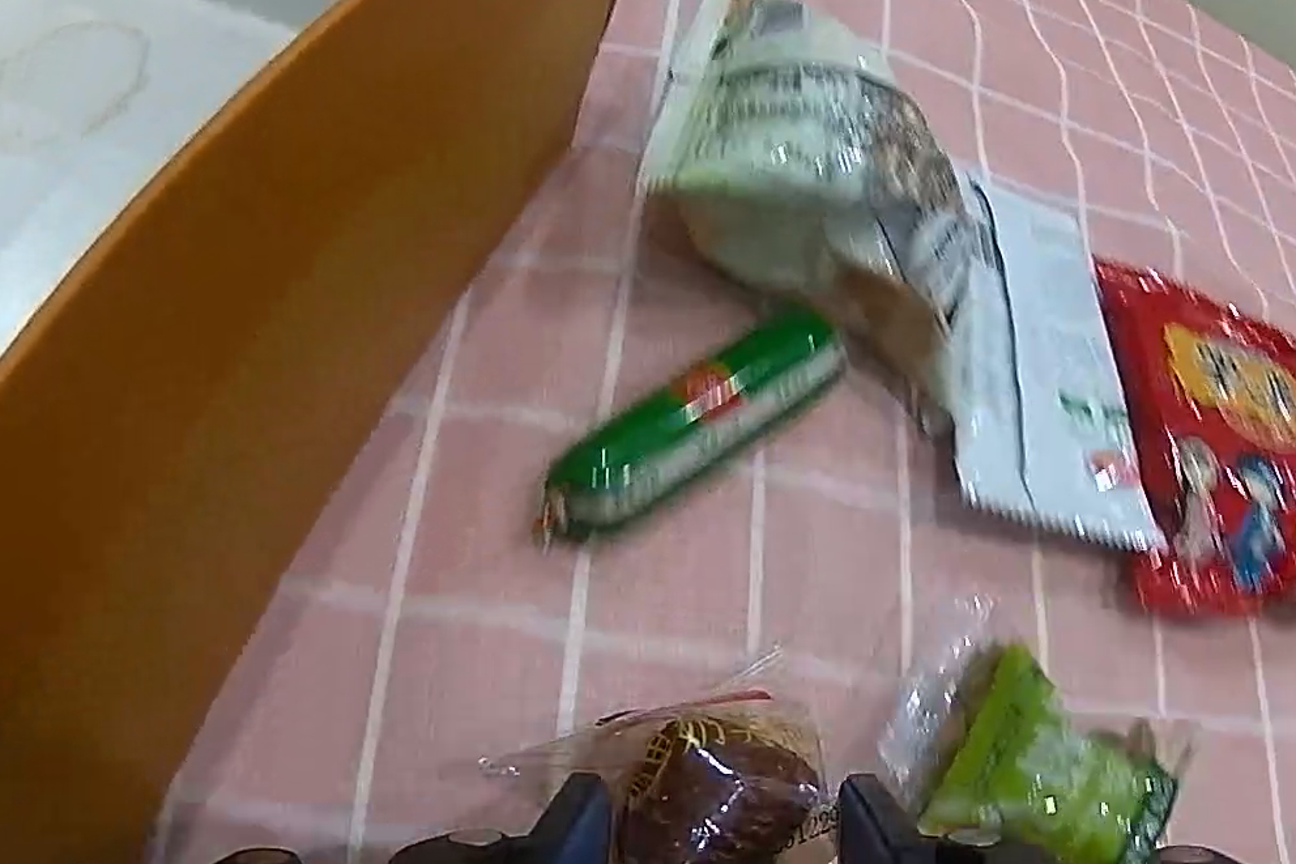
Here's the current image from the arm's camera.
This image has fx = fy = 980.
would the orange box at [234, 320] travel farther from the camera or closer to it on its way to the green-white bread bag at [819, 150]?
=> farther
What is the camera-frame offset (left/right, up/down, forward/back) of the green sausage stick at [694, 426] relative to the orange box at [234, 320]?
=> 2.1in to the right, 0.1in down, 3.6in forward
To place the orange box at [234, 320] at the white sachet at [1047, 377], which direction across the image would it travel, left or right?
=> right
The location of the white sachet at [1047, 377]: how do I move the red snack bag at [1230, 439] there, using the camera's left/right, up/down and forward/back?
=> 2.3in to the left, 0.6in up, 0.1in back
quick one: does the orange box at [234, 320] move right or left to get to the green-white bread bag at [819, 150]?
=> right
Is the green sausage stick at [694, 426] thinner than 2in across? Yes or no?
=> yes
